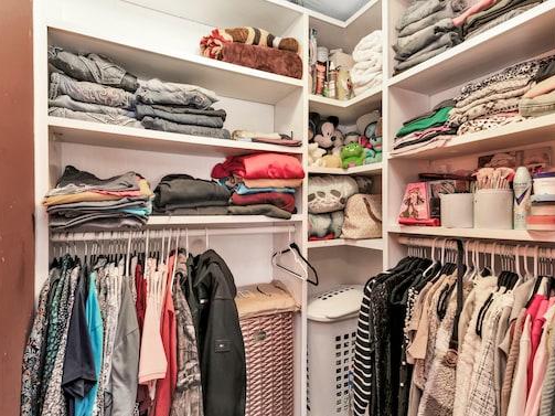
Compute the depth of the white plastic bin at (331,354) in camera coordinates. about 175.8 centimeters
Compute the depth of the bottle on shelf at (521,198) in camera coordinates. about 116.4 centimeters
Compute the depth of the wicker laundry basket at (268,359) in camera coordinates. about 161.7 centimeters
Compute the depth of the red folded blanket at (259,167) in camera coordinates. about 153.3 centimeters
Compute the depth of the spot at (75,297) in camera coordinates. about 118.1 centimeters
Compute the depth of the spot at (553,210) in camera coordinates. about 105.0 centimeters
